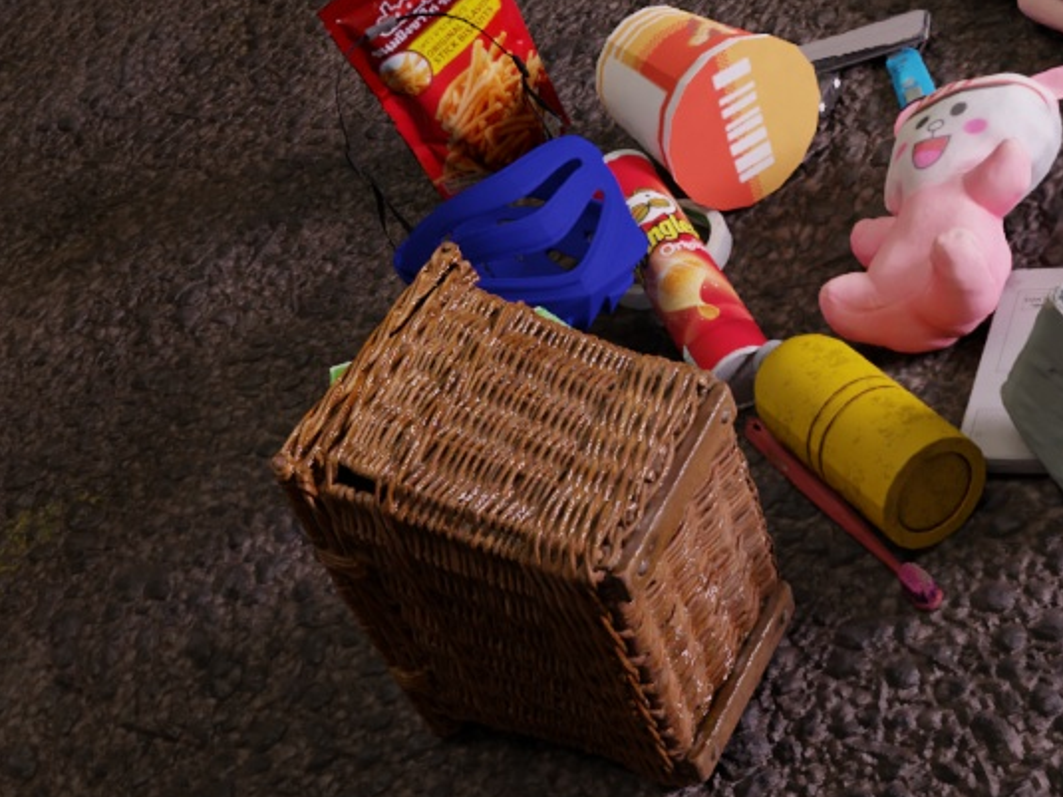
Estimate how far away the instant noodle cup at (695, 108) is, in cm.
128.1
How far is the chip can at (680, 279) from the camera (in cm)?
118.3
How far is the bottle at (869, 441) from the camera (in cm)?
103.9
